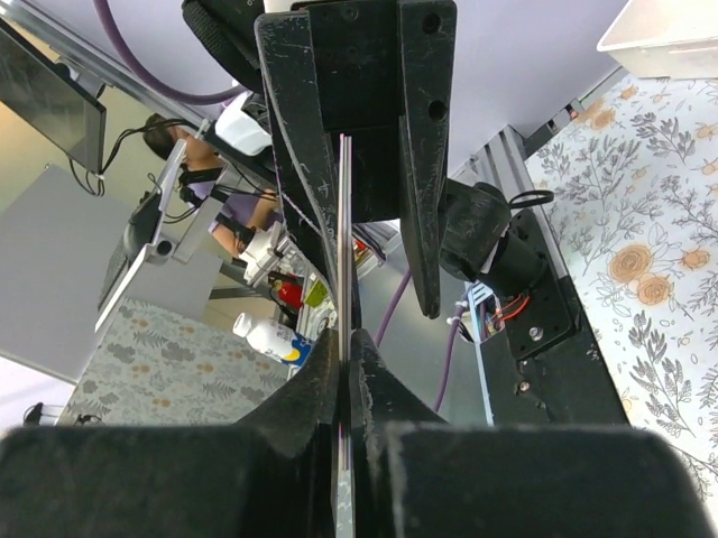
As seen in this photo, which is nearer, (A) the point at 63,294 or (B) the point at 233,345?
(A) the point at 63,294

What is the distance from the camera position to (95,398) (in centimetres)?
188.4

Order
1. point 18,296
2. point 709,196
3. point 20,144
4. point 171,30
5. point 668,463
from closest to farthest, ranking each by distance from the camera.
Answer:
point 668,463 → point 709,196 → point 171,30 → point 18,296 → point 20,144

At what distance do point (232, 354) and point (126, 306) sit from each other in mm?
536

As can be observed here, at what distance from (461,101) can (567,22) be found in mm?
167

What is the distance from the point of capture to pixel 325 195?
18.6cm

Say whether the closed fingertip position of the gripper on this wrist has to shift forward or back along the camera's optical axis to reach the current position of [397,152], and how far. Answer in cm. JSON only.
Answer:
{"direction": "forward", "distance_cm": 7.5}

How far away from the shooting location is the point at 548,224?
1.865ft

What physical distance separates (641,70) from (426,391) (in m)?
0.441

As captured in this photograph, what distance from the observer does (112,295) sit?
31.44 inches

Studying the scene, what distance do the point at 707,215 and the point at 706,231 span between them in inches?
0.62

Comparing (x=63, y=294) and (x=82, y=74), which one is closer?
(x=82, y=74)

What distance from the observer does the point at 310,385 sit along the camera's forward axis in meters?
0.094

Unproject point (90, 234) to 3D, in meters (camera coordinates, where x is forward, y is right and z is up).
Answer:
(2.241, -1.263, 0.161)

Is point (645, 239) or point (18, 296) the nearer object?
point (645, 239)

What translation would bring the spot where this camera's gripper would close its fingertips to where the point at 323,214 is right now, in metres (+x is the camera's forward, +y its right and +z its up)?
(0.037, -0.010, 0.041)

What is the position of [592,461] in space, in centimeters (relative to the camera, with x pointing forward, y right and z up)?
(3.1, 1.5, -1.3)

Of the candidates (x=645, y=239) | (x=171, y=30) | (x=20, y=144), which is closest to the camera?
(x=645, y=239)

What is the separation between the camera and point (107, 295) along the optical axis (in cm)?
83.8

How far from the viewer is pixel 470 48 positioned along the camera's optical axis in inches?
26.62

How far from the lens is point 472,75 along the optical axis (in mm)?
705

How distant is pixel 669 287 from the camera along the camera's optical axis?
40.8cm

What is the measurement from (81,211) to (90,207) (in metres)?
0.047

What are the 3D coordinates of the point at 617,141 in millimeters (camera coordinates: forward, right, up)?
(544, 287, 142)

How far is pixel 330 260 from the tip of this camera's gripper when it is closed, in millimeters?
53

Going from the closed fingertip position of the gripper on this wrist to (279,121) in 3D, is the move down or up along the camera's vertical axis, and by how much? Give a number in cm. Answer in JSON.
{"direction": "up", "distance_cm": 7.8}

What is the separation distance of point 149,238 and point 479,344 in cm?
44.1
